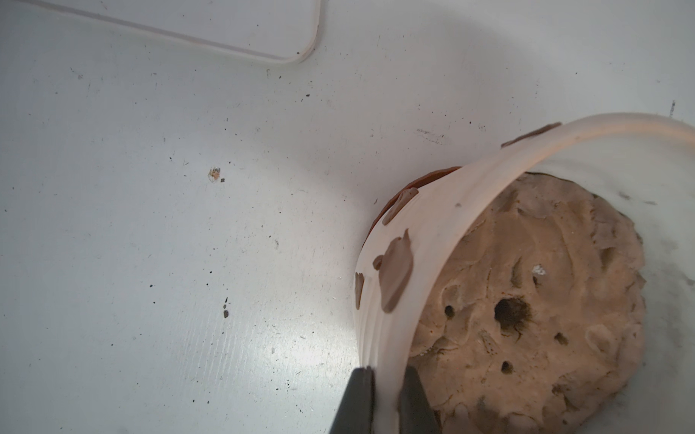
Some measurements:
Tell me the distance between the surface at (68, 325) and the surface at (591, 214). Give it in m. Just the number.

0.375

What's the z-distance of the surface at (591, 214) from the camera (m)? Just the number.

0.134

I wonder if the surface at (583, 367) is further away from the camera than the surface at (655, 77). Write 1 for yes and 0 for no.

0

